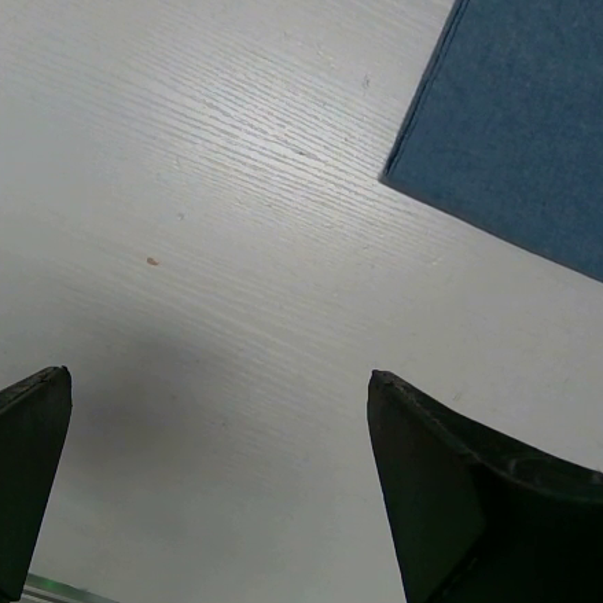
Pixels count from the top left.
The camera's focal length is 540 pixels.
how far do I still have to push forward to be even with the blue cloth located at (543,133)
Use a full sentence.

Counting only the direction the gripper points, the blue cloth is ahead of the jaw tips by 19.0 cm.

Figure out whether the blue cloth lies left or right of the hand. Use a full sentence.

For alignment with the blue cloth, the direction of travel is right.

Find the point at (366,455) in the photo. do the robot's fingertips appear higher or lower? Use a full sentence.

The robot's fingertips are higher in the photo.

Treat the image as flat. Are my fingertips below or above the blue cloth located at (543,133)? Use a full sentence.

The fingertips appear below the blue cloth located at (543,133) in the image.

